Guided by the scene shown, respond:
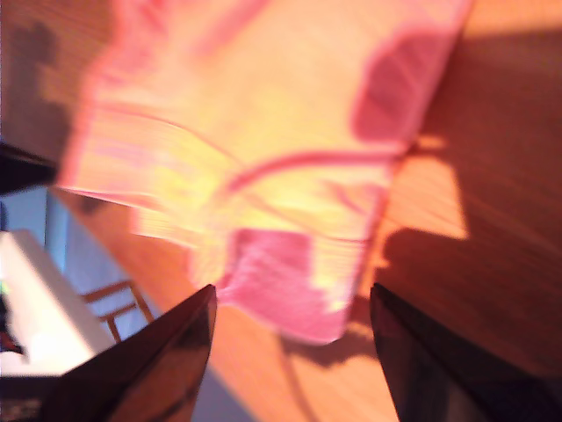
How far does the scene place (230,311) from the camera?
0.199m

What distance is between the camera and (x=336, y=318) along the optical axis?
151mm

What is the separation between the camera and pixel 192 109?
19.7 cm

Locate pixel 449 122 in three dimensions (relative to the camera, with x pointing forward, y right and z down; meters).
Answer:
(0.119, 0.048, -0.026)

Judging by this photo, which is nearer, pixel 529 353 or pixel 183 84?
pixel 529 353

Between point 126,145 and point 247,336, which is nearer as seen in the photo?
point 247,336

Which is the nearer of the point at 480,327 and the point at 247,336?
the point at 480,327

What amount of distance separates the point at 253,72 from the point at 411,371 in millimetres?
127

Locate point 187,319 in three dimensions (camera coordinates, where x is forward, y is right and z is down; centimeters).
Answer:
(10.4, -2.6, 2.8)

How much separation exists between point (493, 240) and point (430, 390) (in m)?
0.048

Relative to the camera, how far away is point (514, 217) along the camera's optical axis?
0.363ft

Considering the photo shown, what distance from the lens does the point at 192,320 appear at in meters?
0.106

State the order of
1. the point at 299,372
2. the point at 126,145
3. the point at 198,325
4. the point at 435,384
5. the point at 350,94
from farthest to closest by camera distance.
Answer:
the point at 126,145, the point at 299,372, the point at 350,94, the point at 198,325, the point at 435,384

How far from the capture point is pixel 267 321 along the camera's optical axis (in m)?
0.175

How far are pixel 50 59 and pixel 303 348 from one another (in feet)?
0.971

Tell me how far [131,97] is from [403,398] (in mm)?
212

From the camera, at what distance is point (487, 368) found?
81 millimetres

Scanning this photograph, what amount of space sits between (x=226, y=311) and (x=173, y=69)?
126 mm

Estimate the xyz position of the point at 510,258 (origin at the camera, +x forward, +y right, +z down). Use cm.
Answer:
(11.2, 6.3, 1.3)

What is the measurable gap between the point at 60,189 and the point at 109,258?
8.8cm

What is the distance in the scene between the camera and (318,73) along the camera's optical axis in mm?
145

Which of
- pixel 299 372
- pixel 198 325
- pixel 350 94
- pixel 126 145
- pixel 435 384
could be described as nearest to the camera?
pixel 435 384

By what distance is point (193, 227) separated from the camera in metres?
0.207
